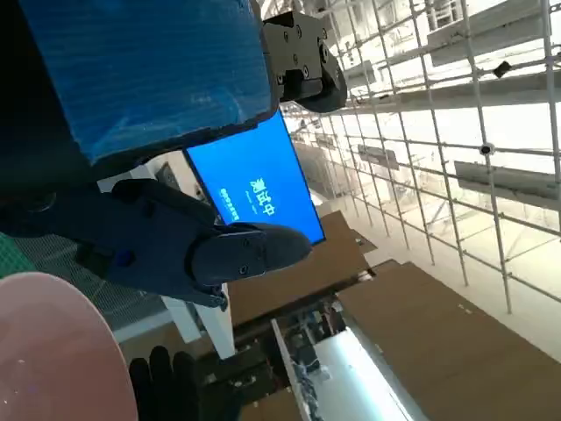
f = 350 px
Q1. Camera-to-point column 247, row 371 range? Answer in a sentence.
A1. I'd say 9.6 ft.

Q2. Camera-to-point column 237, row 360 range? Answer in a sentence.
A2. I'd say 10.0 ft.

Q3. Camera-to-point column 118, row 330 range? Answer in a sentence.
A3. I'd say 4.1 ft.

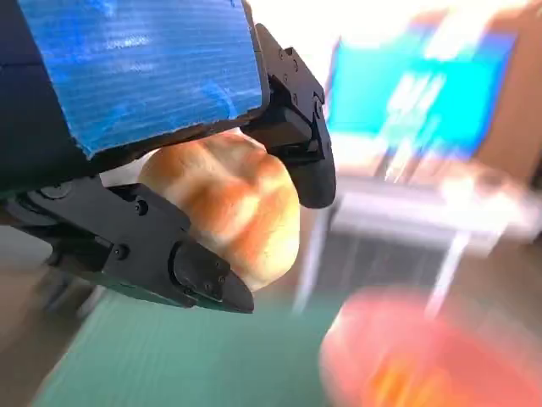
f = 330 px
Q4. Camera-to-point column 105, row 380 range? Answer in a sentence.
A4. I'd say 1.0 ft.

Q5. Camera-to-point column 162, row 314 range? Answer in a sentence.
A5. I'd say 1.4 ft.

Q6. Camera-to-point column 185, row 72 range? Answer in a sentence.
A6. I'd say 0.2 ft.

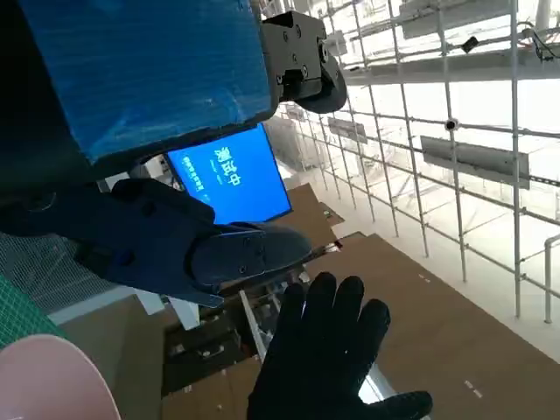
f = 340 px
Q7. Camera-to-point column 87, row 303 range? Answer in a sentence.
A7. I'd say 4.0 ft.

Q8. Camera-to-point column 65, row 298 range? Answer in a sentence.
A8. I'd say 4.0 ft.

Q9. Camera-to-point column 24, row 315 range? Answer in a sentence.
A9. I'd say 1.3 ft.

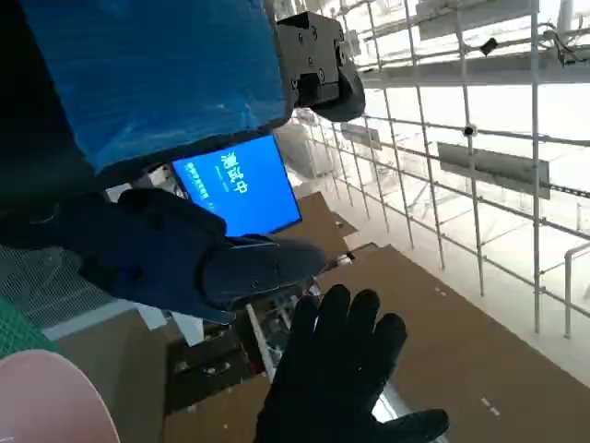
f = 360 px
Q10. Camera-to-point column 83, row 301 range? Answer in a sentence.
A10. I'd say 4.0 ft.

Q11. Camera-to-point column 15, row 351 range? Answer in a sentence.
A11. I'd say 1.3 ft.

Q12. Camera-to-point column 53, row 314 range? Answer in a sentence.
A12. I'd say 3.9 ft.

